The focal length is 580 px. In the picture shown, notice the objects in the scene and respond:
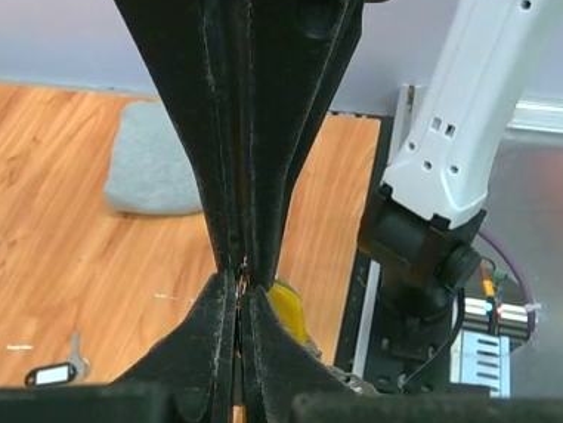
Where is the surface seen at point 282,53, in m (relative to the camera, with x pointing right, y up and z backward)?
(0.000, 0.029, -0.105)

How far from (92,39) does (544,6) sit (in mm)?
631

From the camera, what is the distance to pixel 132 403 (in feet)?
0.114

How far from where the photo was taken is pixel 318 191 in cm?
64.8

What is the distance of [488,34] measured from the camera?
1.153 feet

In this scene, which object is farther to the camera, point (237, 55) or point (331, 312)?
point (331, 312)

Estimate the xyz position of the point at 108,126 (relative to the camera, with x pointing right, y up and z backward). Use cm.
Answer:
(-22.5, 11.1, -74.0)

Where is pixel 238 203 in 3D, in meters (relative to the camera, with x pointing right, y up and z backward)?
(-0.010, 0.002, -0.134)

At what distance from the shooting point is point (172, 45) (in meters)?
0.106

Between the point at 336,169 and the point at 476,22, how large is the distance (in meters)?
0.327

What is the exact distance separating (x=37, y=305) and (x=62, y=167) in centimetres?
19.7

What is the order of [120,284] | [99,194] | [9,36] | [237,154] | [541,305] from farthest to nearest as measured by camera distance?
[9,36]
[99,194]
[120,284]
[541,305]
[237,154]

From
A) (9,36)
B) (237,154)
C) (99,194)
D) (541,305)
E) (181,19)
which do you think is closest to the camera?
(181,19)

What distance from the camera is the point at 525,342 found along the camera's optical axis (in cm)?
52.0

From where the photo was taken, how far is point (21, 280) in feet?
1.926

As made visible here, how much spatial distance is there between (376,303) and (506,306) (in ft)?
0.385

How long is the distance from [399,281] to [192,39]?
0.413 metres

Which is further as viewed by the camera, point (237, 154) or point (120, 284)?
point (120, 284)

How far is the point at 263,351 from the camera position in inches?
3.76

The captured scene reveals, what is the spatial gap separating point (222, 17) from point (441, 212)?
336mm

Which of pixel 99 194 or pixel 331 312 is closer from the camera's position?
pixel 331 312

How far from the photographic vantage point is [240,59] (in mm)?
110

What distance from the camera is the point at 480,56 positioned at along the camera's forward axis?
0.359 metres
